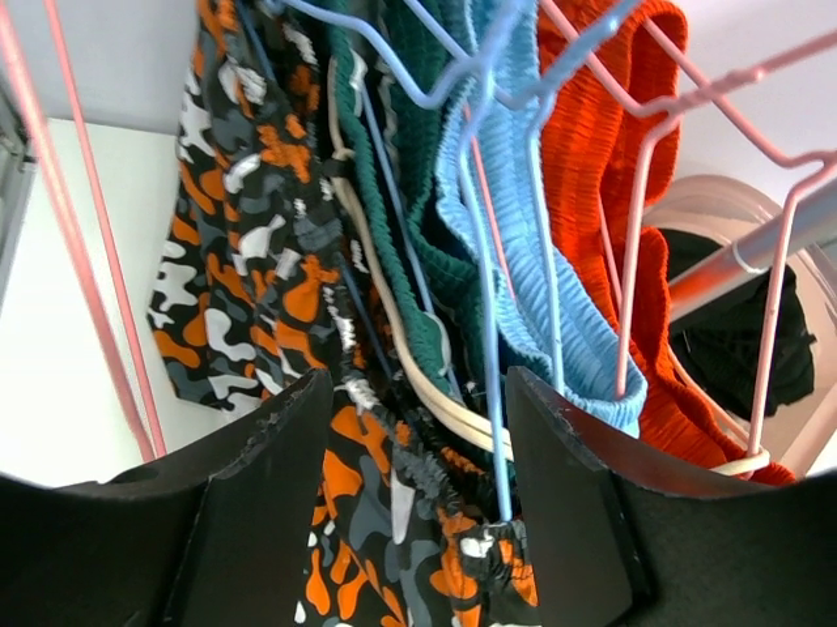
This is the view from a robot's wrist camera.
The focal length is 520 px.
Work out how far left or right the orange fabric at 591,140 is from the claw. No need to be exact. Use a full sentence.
Laterally, the orange fabric at 591,140 lies away from the gripper tips by 10 cm right.

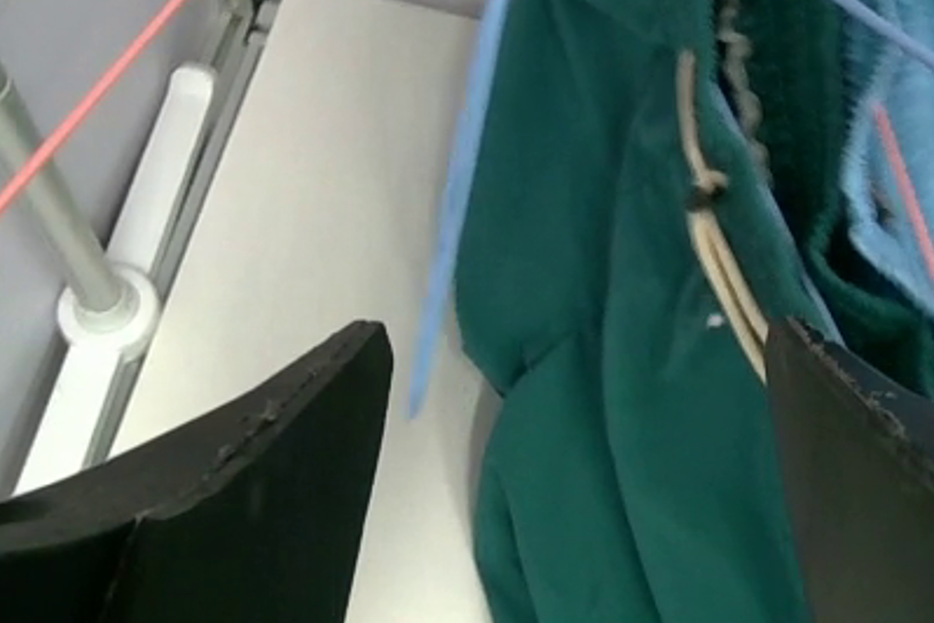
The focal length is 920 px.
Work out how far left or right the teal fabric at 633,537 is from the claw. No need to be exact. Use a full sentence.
Laterally, the teal fabric at 633,537 lies away from the gripper tips by 3 cm right.

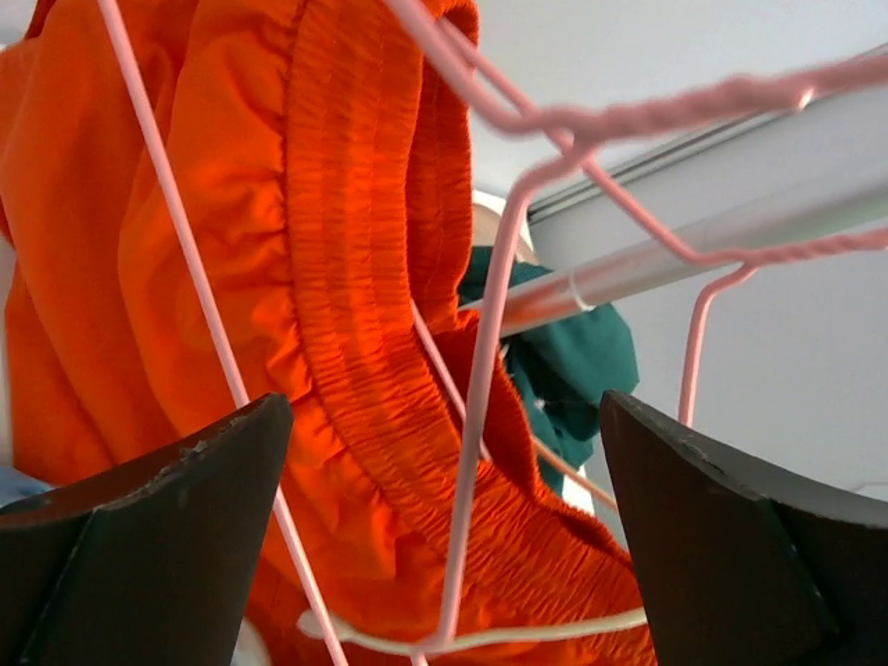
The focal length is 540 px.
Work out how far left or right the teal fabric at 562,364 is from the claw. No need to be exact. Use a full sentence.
Laterally, the teal fabric at 562,364 lies away from the gripper tips by 12 cm right.

